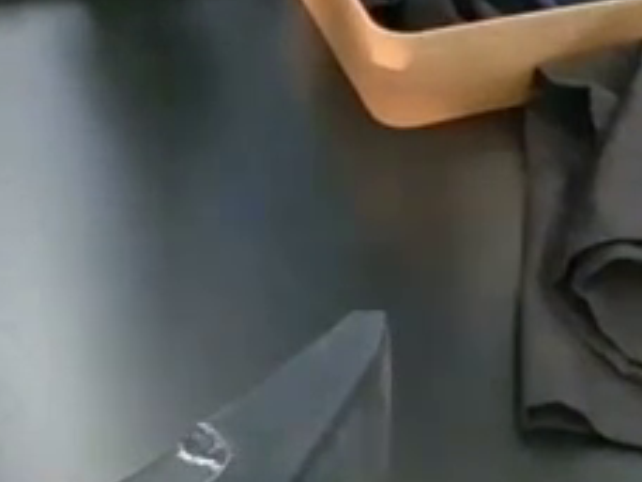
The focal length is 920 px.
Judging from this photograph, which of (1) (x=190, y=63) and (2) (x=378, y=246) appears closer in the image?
(2) (x=378, y=246)

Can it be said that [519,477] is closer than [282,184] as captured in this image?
Yes

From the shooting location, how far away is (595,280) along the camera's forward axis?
395mm

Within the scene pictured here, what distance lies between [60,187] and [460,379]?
8.48 inches

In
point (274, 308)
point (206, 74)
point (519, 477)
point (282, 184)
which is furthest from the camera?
point (206, 74)

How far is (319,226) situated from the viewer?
0.449 m

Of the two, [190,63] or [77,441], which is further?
[190,63]

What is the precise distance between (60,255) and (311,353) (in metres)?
0.361

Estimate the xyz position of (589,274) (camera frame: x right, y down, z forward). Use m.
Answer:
(0.118, 0.015, 0.390)

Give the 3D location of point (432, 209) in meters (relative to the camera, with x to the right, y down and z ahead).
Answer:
(0.057, -0.016, 0.458)

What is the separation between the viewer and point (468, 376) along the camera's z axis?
0.387 m

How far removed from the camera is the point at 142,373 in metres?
0.390

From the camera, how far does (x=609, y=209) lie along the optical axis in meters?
0.400

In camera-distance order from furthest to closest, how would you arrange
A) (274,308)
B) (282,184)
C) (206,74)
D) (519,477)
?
(206,74) → (282,184) → (274,308) → (519,477)

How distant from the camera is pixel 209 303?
0.416 meters

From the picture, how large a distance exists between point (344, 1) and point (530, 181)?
0.450ft

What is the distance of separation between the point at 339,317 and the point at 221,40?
0.221 m

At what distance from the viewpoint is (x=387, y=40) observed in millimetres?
452

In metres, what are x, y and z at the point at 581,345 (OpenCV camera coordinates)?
(0.113, 0.045, 0.388)

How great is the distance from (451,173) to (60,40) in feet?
0.792

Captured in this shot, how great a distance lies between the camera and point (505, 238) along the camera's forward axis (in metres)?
0.444

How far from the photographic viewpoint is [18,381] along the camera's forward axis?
388mm

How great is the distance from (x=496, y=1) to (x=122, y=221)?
0.230 metres
